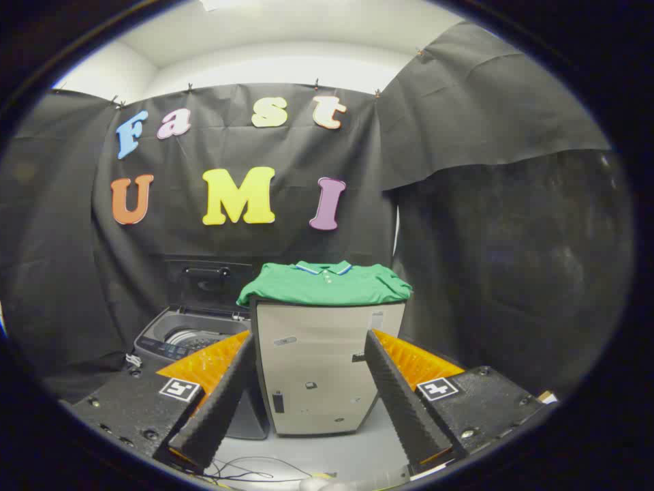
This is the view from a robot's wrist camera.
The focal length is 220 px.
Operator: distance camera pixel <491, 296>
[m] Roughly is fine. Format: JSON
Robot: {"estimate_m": 0.54}
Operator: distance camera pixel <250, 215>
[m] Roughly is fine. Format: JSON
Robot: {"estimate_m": 1.01}
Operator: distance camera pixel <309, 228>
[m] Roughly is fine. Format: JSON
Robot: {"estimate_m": 1.11}
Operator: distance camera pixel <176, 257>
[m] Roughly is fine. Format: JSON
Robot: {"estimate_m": 0.96}
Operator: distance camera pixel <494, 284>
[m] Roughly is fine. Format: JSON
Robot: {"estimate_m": 0.53}
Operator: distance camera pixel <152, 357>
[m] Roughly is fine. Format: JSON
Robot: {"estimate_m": 0.40}
